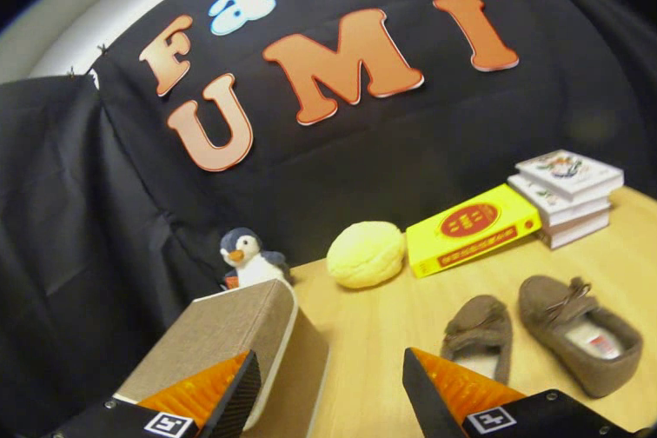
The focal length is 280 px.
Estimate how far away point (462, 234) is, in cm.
51.2
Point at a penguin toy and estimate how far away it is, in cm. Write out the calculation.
Location: (258, 265)
Edges: (223, 259), (280, 253)
Size in pixels = sqrt((280 - 223)^2 + (259 - 253)^2) = 57 px
Actual size ≈ 14.1 cm
Depth = focal length * actual size / size in pixels = 280 * 14.1 / 57 = 69.3 cm
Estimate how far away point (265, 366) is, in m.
0.28
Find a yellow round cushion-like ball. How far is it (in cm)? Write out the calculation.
Location: (367, 252)
Edges: (327, 255), (403, 255)
Size in pixels = 403 - 327 = 76 px
Actual size ≈ 15.1 cm
Depth = focal length * actual size / size in pixels = 280 * 15.1 / 76 = 55.6 cm
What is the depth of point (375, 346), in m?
0.41
